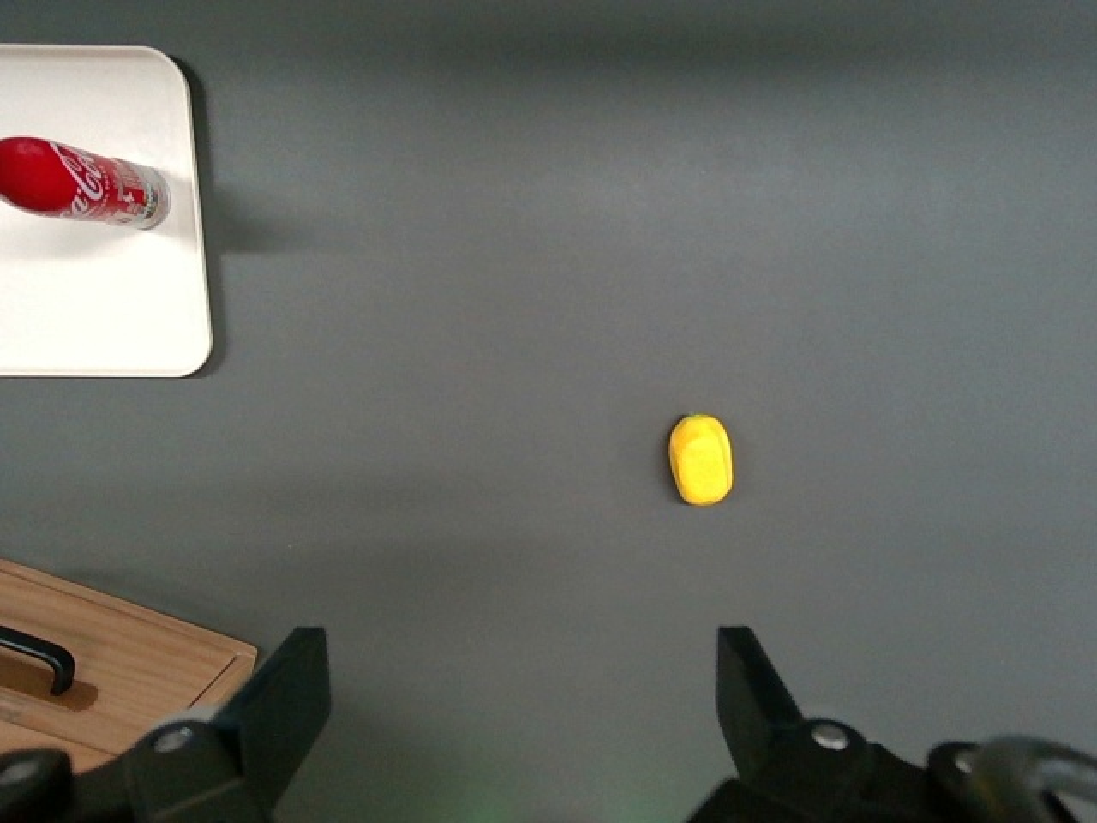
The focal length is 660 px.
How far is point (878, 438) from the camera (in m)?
0.59
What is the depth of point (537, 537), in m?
0.60
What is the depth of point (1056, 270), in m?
0.56
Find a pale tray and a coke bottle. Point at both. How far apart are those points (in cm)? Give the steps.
Pale tray: pixel (103, 292), depth ≈ 56.1 cm
Coke bottle: pixel (79, 184), depth ≈ 44.9 cm
Offset in the image plane ≈ 8.1 cm
Depth offset = 56.1 - 44.9 = 11.2 cm
Straight-line distance = √(offset in the image plane² + depth offset²) = √(8.1² + 11.2²) = 13.8 cm
